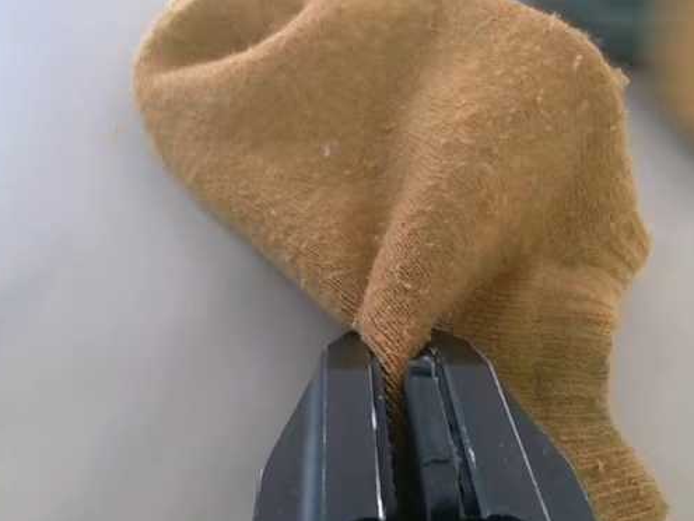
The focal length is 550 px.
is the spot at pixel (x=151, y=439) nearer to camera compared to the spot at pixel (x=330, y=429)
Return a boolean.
false
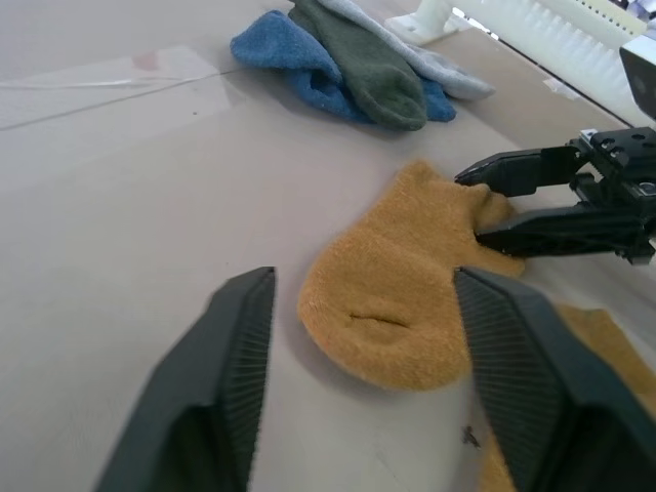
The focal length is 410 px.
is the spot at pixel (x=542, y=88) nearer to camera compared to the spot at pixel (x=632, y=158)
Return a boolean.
false
